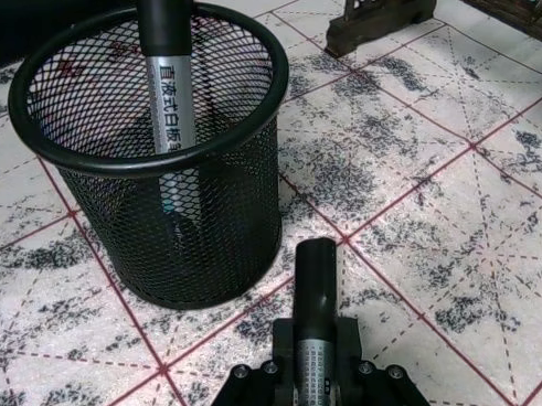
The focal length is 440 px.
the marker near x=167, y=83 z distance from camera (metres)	0.162
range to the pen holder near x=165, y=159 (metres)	0.119
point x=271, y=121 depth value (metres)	0.148
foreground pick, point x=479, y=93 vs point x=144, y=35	point x=144, y=35
